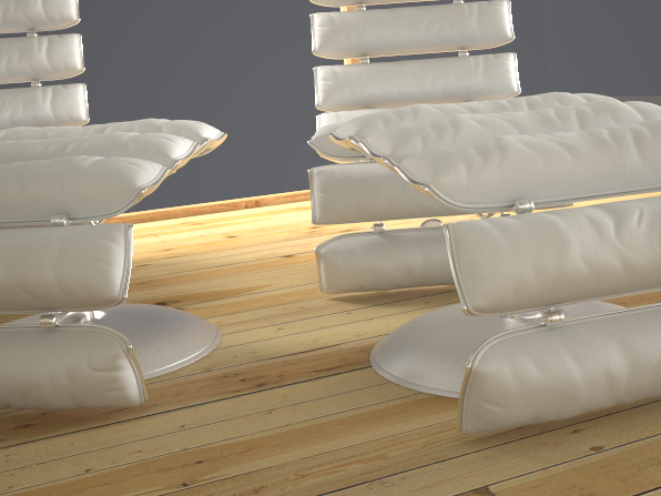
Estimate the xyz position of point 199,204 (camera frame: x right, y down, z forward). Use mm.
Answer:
(-491, -164, 3708)

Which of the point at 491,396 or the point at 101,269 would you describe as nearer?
the point at 491,396

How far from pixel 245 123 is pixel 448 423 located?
247 cm

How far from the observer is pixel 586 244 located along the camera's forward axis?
129cm

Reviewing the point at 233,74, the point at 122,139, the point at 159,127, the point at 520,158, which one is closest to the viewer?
the point at 520,158

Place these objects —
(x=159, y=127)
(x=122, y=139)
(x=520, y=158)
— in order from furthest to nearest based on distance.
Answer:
(x=159, y=127) > (x=122, y=139) > (x=520, y=158)

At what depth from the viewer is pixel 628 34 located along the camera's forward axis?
173 inches

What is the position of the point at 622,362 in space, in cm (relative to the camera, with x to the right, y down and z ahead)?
(39, 15, 133)

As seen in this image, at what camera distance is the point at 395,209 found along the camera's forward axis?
2.09 meters

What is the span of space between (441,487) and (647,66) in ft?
12.1

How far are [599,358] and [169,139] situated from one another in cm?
86

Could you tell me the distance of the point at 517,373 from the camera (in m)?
1.29

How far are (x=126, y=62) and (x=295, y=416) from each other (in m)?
2.32

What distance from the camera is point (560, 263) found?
1276 mm

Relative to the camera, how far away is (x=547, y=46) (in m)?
4.23

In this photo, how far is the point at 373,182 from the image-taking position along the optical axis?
208cm

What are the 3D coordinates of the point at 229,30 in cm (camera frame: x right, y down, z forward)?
(-38, -82, 366)

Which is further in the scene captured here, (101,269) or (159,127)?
(159,127)

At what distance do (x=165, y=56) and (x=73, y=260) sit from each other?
222 centimetres

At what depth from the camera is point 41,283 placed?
150 centimetres

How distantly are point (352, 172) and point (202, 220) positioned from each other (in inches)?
60.8

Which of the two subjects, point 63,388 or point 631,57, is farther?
point 631,57

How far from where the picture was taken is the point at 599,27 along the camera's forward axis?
170 inches
